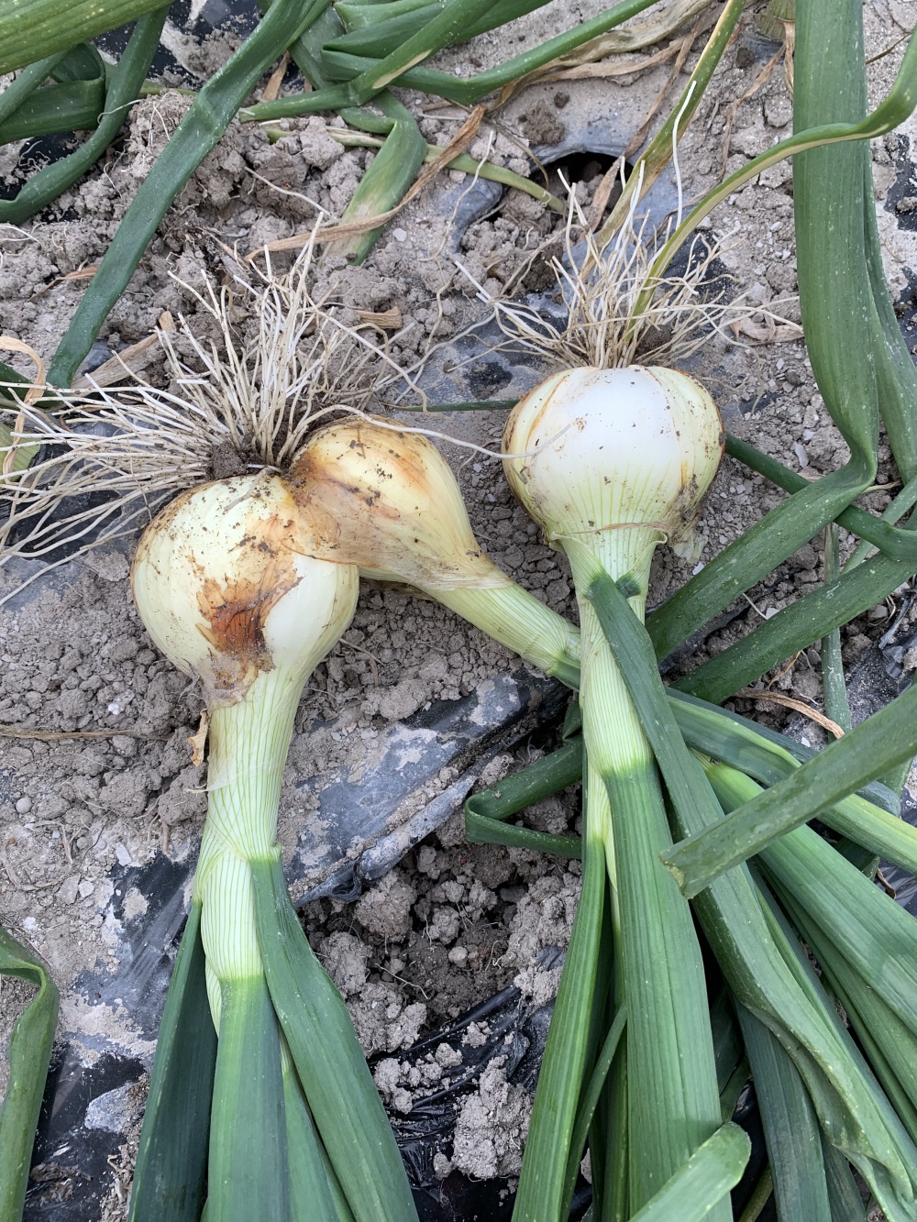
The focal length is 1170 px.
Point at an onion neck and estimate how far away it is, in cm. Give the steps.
Position in the image: (241, 822)
Opposite edges: (216, 1028), (268, 671)
Size in pixels = sqrt((268 - 216)**2 + (1028 - 671)**2) = 361 px
Real size ~ 14.3 cm
Distance = focal length * real size / size in pixels = 1170 * 14.3 / 361 = 46.3 cm
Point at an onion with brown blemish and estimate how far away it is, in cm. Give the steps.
Position in the image: (417, 534)
Opposite edges: (310, 439), (576, 671)
Size in pixels = sqrt((576 - 310)**2 + (671 - 439)**2) = 353 px
Real size ~ 14.0 cm
Distance = focal length * real size / size in pixels = 1170 * 14.0 / 353 = 46.4 cm
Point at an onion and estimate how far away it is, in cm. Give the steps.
Position in the image: (614, 525)
Opposite edges: (602, 373), (657, 1185)
Size in pixels = sqrt((657 - 602)**2 + (1185 - 373)**2) = 814 px
Real size ~ 31.3 cm
Distance = focal length * real size / size in pixels = 1170 * 31.3 / 814 = 45.0 cm
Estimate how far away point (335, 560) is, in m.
0.458
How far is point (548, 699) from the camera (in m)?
0.528
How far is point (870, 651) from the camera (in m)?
0.525
